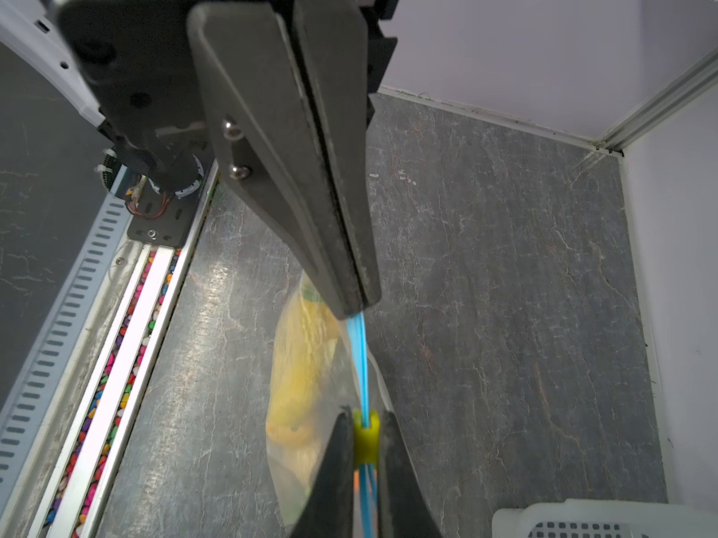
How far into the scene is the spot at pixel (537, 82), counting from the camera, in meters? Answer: About 0.552 meters
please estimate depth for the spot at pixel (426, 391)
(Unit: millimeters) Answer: About 414 millimeters
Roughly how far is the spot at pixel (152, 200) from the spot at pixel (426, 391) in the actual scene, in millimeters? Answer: About 454 millimeters
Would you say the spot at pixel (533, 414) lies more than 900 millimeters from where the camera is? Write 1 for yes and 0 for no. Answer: 0
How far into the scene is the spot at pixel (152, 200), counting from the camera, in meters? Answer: About 0.423 meters
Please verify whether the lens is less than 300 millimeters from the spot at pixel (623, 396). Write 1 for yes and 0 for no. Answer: 0
